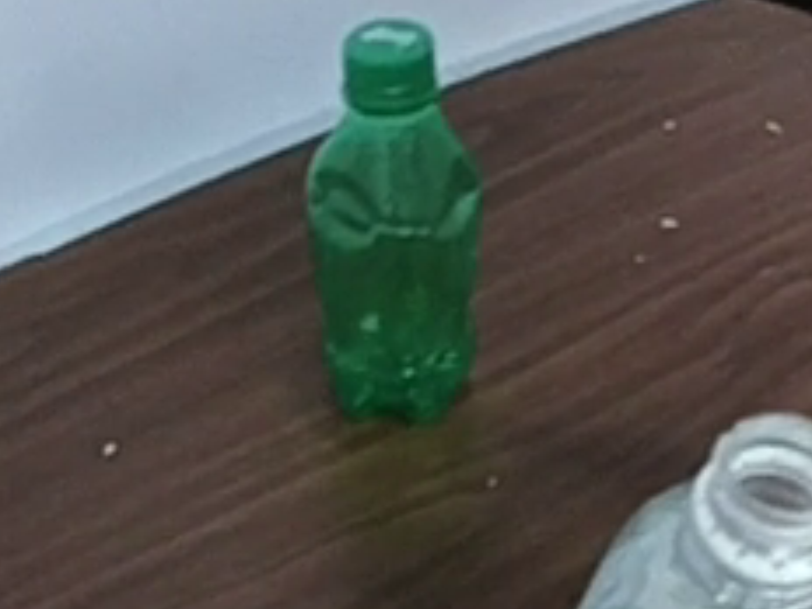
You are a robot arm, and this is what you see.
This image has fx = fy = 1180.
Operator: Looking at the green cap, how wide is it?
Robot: 0.028 m
